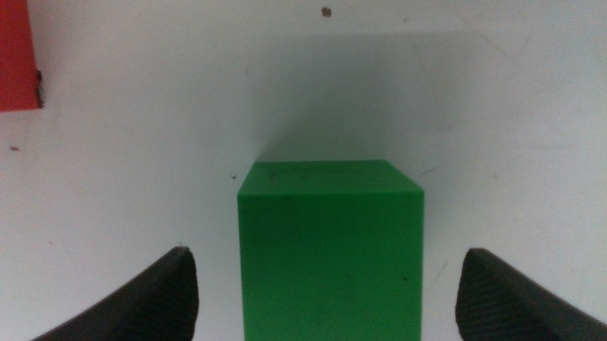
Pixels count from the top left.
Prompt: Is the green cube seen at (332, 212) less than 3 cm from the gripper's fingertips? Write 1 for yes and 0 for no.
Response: 1

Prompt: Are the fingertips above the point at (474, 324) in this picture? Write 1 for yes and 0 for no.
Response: 1

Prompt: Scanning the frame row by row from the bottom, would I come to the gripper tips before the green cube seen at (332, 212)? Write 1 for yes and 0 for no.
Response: 1

